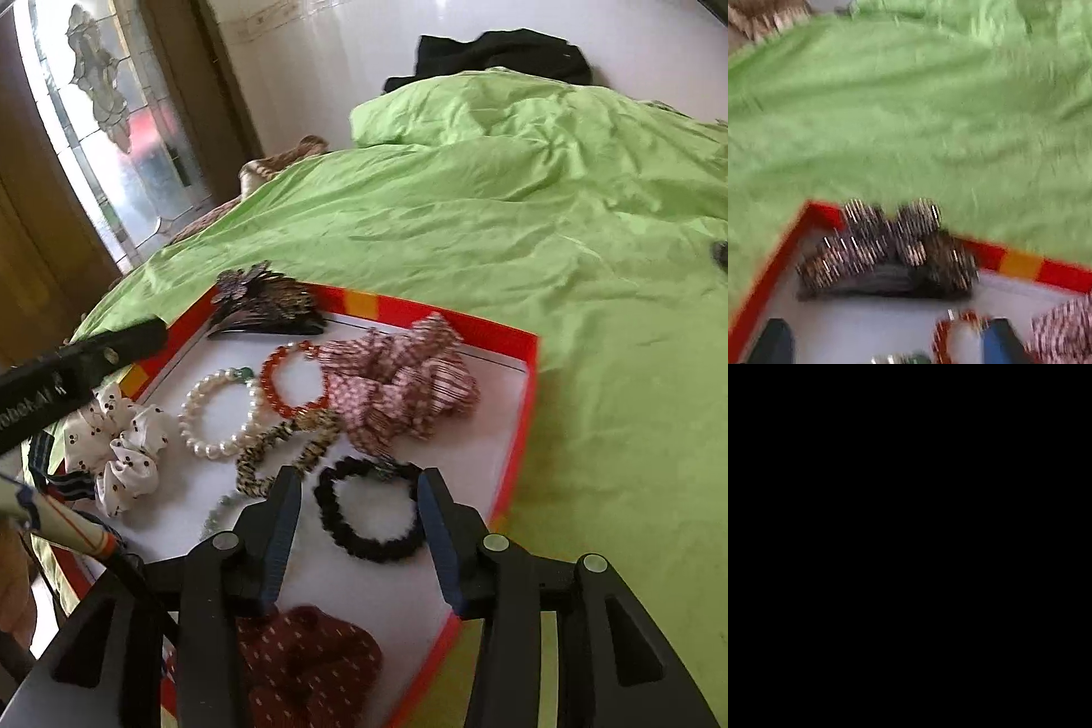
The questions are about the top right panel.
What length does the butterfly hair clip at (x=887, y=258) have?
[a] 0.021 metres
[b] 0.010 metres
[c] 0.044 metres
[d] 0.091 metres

d

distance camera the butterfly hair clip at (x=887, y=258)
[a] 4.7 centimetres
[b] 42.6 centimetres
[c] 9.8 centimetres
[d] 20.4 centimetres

d

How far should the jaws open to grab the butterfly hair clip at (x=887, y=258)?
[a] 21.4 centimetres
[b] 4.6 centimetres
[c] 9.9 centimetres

b

